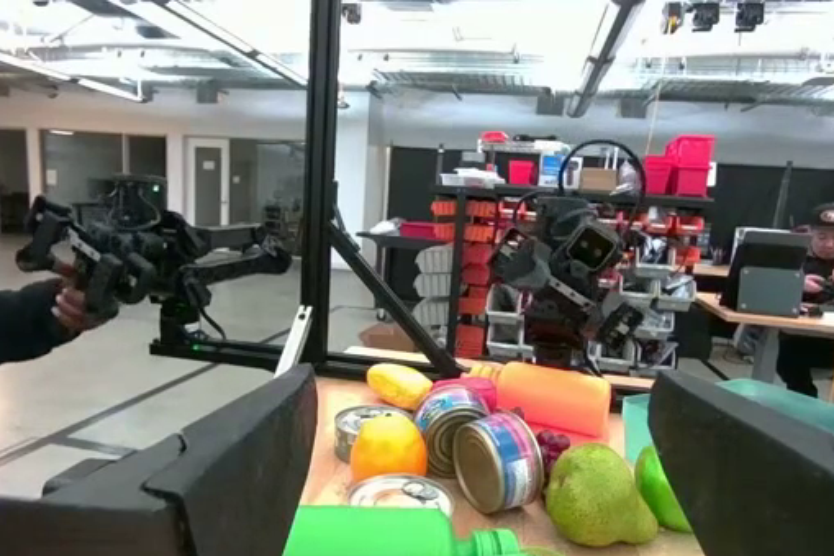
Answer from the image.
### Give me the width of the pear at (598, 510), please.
The pear at (598, 510) is approximately 7.1 cm in width.

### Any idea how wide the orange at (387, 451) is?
A gripper closing on the orange at (387, 451) needs an opening of about 6.4 cm.

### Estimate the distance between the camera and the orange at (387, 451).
From the viewpoint of this photo, the orange at (387, 451) is 46.6 cm away.

